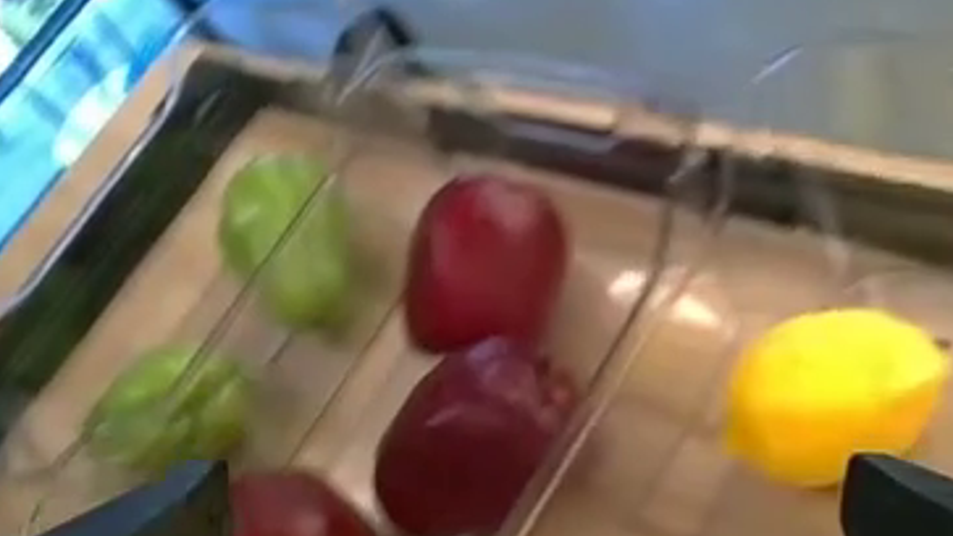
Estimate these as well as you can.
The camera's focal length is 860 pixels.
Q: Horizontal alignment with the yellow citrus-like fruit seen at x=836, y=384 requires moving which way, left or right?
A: Right
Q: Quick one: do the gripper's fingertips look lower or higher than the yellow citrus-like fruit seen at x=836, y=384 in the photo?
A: Lower
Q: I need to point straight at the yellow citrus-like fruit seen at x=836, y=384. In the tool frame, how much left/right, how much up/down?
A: Right 0.097 meters, down 0.045 meters
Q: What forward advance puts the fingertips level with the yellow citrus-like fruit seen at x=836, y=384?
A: Approx. 0.141 meters
